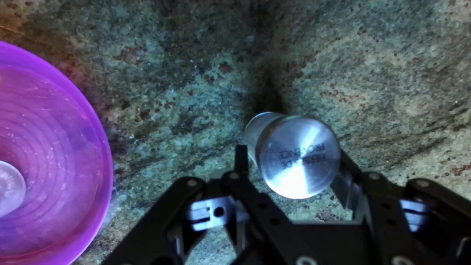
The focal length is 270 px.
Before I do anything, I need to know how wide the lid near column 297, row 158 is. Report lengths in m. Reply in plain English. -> In reality, the lid near column 297, row 158 is 0.043 m wide.
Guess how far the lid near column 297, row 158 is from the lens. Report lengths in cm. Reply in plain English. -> The lid near column 297, row 158 is at a depth of 13.8 cm.
